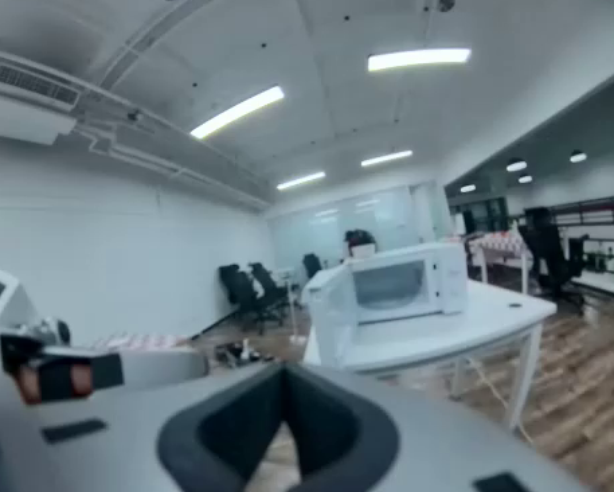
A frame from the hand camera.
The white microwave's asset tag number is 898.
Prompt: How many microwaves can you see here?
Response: One

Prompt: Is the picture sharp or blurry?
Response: Blurry

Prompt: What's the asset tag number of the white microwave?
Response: The white microwave's asset tag number is 898.

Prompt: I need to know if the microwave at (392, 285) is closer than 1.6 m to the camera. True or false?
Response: True.

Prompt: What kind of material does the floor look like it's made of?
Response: Wood

